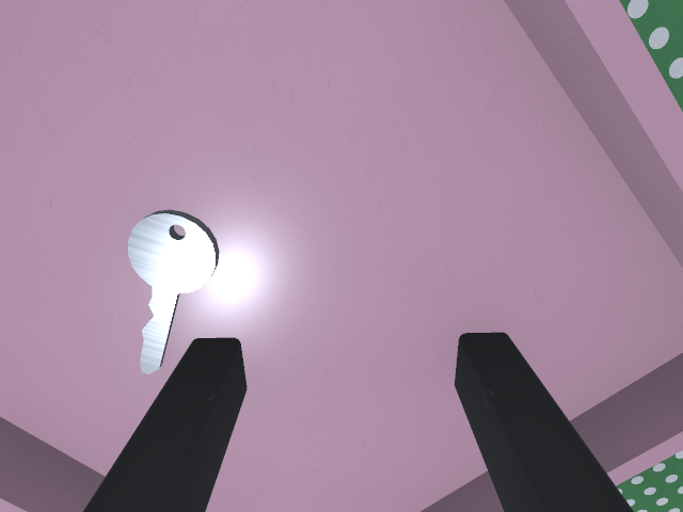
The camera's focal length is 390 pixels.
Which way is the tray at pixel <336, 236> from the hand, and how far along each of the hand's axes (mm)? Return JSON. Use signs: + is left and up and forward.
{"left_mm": 4, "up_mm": 38, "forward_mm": 0}
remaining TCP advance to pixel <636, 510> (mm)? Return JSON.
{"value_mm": 9}
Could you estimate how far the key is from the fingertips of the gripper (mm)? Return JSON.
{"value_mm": 55}
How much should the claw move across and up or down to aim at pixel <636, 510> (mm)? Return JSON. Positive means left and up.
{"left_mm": -109, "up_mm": -74}
